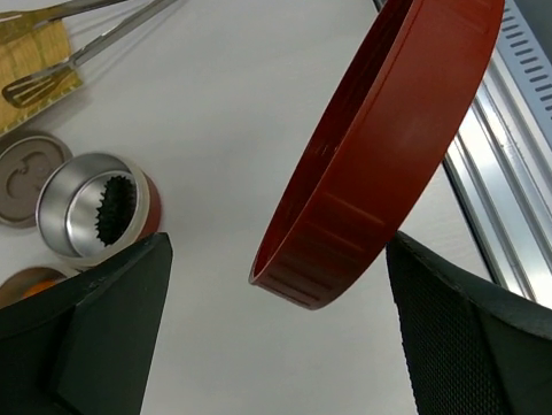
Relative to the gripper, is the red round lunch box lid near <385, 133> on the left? No
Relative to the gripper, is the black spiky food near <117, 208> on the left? Yes
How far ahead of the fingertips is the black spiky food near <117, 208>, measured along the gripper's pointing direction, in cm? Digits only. 19.4
